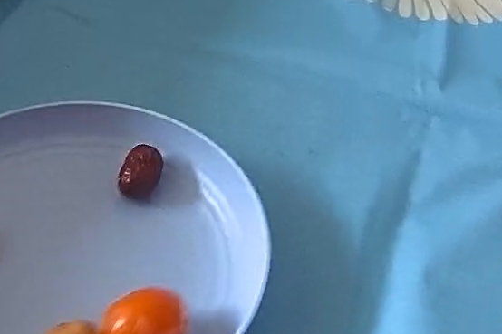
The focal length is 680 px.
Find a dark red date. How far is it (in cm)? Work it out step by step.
Location: (139, 172)
Opposite edges: (128, 199), (153, 146)
Span in pixels = sqrt((153 - 128)**2 + (199 - 146)**2) = 59 px
Physical span ~ 3.1 cm
Depth = focal length * physical span / span in pixels = 680 * 3.1 / 59 = 35.7 cm
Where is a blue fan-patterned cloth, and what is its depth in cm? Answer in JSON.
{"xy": [387, 136], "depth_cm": 39.3}
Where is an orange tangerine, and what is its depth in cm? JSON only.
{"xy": [144, 328], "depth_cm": 28.1}
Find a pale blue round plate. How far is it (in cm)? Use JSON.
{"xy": [233, 208], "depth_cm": 33.8}
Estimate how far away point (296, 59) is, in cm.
44.4
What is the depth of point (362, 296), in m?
0.32
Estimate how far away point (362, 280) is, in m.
0.33
